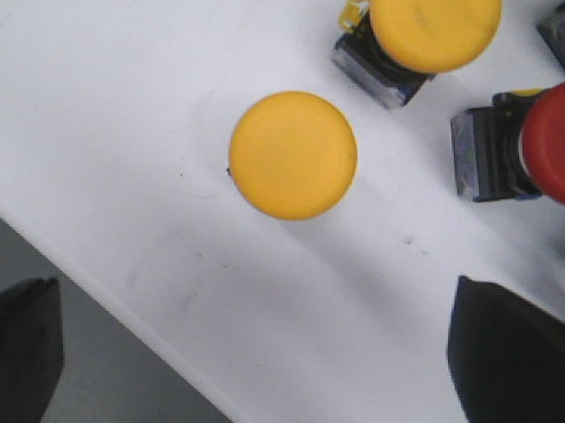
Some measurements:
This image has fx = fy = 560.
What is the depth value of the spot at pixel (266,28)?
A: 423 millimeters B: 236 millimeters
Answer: B
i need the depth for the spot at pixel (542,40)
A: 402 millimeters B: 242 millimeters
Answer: B
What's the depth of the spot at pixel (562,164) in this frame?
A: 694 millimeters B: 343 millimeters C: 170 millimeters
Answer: C
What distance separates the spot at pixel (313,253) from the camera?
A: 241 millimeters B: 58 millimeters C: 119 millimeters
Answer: A
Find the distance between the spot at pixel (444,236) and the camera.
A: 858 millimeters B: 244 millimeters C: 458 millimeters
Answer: B
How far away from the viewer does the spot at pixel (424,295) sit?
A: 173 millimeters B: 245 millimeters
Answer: B
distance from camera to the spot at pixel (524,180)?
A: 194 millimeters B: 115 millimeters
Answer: A
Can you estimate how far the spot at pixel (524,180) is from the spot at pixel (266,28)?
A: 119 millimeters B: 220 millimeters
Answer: A
